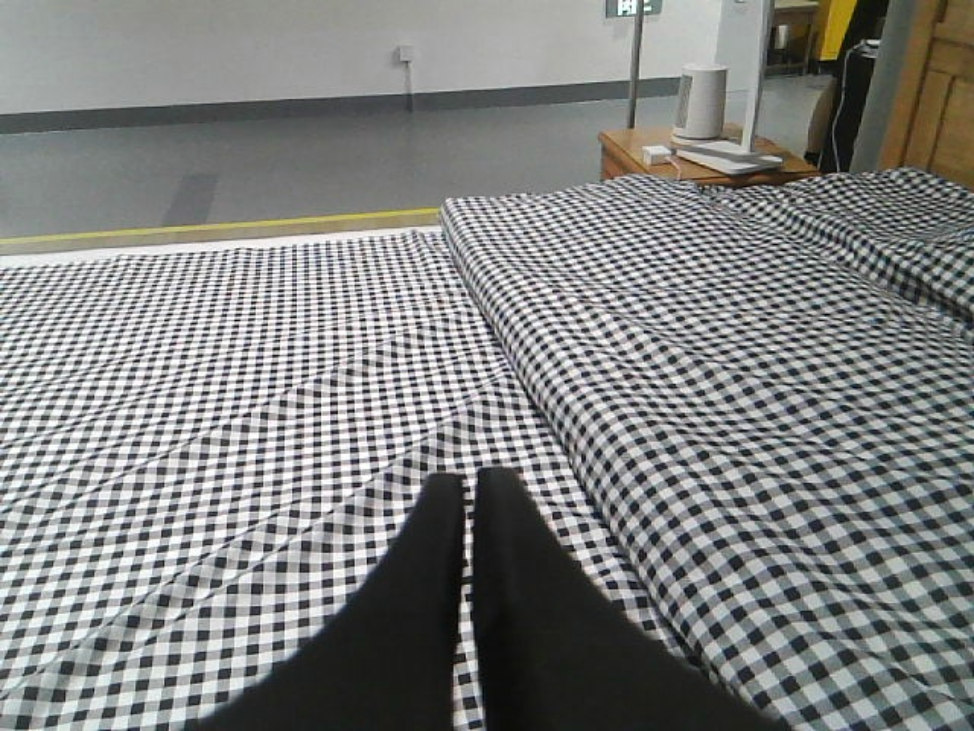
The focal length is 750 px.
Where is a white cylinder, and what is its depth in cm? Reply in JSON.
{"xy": [705, 79], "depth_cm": 191.8}
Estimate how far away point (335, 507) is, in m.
0.757
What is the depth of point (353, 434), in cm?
88.4
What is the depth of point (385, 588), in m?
0.082
